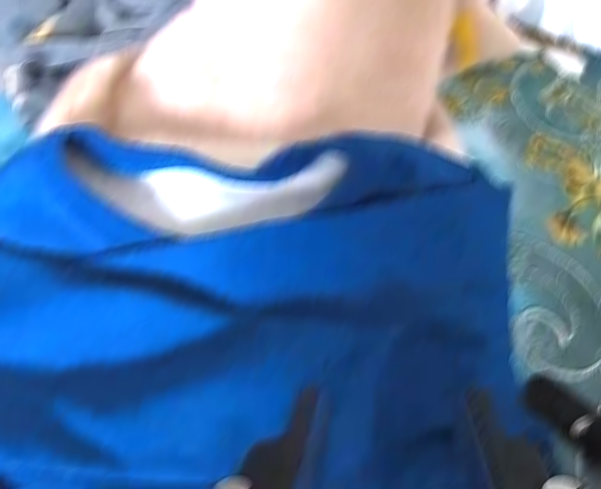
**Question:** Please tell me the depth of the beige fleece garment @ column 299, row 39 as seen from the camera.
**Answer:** 30.0 cm

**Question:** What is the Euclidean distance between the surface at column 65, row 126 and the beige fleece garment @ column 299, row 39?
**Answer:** 15.9 cm

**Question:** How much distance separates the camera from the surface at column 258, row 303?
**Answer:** 23.4 cm

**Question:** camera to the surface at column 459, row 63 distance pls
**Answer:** 35.0 cm

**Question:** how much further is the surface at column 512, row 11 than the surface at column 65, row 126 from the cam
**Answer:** 13.4 cm

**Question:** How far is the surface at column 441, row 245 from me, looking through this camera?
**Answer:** 25.7 cm

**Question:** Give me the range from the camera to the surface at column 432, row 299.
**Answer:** 24.6 cm

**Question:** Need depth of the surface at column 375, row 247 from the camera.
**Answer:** 25.1 cm

